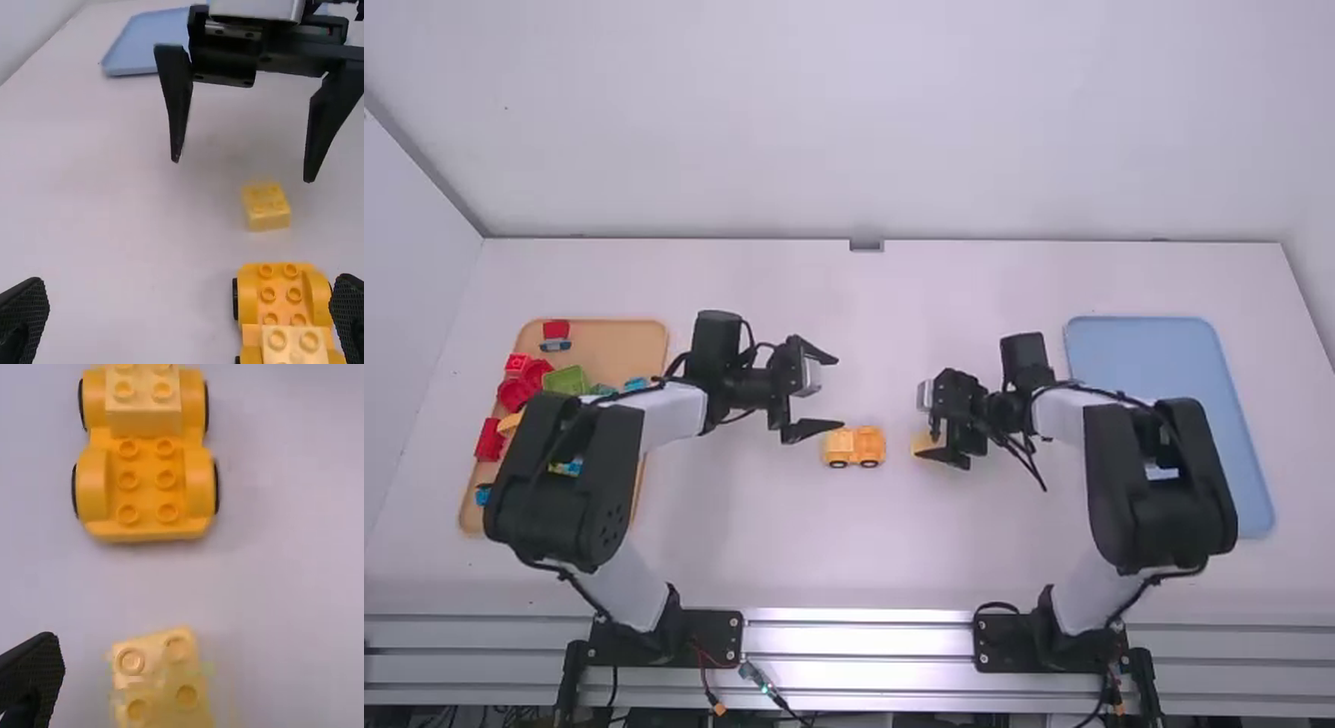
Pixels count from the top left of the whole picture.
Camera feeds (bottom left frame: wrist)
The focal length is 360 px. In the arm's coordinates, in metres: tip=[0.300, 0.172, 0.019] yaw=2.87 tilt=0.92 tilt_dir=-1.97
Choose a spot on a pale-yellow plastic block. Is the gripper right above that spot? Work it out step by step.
Pale-yellow plastic block: at (142, 405)
Spot straight below the gripper: (211, 666)
Gap right in the image ≈ -0.034 m
Gap up in the image ≈ 0.099 m
Image right, in the arm's axes = (cos(yaw), sin(yaw)) = (cos(2.87), sin(2.87)) = (-0.963, 0.268)
Image up, in the arm's axes = (-sin(yaw), cos(yaw)) = (-0.268, -0.963)
Move = gap right × image right + gap up × image up = -0.034 × (-0.963, 0.268) + 0.099 × (-0.268, -0.963) = (0.006, -0.104) m
Target = tip + move = (0.300, 0.172) + (0.006, -0.104) = (0.306, 0.068) m
Length of the move = √(0.006² + (-0.104)²) = 0.104 m
Lined up (within 0.02 m)? 0.104 ≥ 0.02, so no
